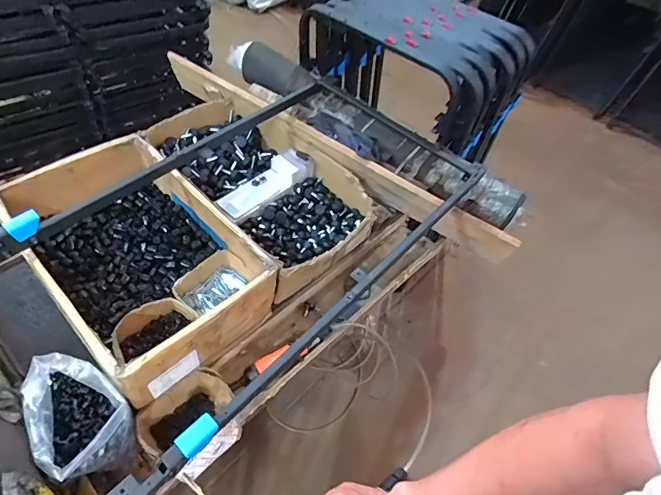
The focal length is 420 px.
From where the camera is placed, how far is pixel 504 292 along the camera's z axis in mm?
1786

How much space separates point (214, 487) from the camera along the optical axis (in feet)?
3.986

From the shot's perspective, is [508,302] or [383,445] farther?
[508,302]

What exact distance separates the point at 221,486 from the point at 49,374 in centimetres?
79.0

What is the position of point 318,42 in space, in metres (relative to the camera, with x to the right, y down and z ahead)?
(-0.039, -0.588, 1.211)

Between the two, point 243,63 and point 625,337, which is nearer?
point 243,63

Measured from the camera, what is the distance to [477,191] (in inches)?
39.38

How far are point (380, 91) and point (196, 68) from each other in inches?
31.61

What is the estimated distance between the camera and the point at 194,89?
4.089ft

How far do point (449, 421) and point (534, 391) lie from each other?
34.8 cm

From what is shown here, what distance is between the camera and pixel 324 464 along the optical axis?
54.93 inches

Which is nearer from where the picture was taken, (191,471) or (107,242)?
(191,471)

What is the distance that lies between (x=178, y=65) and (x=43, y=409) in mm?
1009

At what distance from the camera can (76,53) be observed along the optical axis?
135.8 centimetres

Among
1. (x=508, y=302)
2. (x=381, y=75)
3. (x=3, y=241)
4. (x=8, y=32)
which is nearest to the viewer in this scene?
(x=3, y=241)

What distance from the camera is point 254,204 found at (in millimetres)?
1041

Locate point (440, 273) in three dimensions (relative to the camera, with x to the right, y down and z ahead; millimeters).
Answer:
(444, 107, 1784)

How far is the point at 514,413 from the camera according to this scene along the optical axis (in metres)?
1.743

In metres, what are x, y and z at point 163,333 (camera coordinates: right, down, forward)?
(-0.341, 0.176, 0.831)

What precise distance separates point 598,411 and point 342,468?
1.146 m

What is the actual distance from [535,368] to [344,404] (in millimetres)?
775

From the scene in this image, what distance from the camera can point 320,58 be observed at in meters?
1.253

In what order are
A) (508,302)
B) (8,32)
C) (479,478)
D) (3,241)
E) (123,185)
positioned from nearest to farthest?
(479,478) → (3,241) → (123,185) → (8,32) → (508,302)
